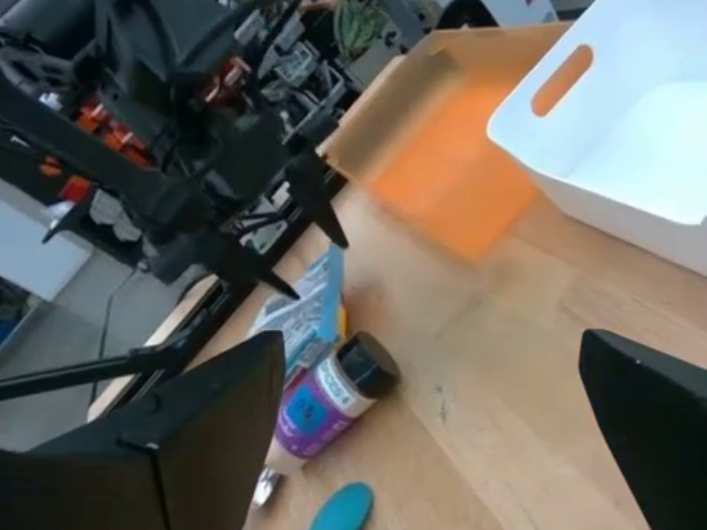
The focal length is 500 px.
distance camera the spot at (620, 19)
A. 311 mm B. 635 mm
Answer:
A
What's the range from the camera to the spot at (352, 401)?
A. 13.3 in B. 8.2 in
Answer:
A
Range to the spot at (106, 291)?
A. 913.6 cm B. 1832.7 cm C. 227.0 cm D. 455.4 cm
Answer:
D
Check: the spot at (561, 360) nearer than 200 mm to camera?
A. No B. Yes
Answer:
A
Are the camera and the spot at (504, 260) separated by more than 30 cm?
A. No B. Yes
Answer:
B
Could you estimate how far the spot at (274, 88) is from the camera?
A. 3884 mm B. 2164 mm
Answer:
B
